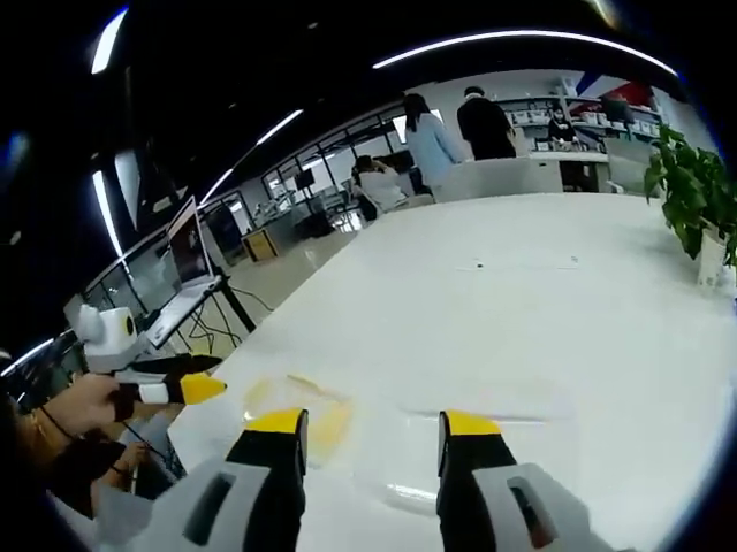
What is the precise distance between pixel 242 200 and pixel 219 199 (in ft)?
1.964

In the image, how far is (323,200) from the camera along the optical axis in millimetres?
4622

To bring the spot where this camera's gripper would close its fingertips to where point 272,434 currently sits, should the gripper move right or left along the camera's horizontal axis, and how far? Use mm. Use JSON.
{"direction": "left", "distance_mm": 50}

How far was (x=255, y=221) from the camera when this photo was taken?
4.393m

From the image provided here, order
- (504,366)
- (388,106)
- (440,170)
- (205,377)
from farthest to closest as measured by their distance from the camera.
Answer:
(388,106) → (440,170) → (504,366) → (205,377)

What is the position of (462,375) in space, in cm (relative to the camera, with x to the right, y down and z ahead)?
(10.9, 9.7, 26.2)

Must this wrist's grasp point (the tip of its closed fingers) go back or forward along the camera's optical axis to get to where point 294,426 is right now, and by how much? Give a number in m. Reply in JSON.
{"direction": "back", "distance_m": 0.040}

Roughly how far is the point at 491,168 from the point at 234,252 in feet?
18.373

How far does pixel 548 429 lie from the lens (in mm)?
158

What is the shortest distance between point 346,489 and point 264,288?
10.169 ft

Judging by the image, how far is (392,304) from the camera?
450mm

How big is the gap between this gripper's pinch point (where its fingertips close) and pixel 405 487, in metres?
0.135

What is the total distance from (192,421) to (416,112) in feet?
7.395

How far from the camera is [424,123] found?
155.9 centimetres

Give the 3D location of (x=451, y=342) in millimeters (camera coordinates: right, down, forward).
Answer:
(112, 66, 315)

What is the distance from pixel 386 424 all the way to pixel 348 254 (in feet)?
2.053

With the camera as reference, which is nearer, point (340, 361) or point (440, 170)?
point (340, 361)

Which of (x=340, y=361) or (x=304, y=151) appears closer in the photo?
(x=340, y=361)

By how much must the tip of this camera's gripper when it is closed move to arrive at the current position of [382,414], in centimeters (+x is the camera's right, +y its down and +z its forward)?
(0.3, 8.4, 12.8)

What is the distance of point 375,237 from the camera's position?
0.866m

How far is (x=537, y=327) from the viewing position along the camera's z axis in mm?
270

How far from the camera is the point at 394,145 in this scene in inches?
161.69

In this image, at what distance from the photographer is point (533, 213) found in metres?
0.599

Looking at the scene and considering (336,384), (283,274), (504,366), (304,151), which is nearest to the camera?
(504,366)

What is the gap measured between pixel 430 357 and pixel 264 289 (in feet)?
9.814

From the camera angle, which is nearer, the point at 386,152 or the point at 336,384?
the point at 336,384

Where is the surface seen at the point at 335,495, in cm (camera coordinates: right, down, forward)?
(-3.5, 20.3, 18.0)
